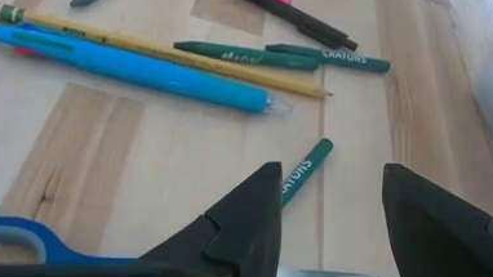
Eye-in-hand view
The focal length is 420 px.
the blue pen near 132,66 offset from gripper (L/R) ... Left: 9.1 centimetres.
forward end effector travel left to the blue pen near 132,66 ... 10.6 centimetres.
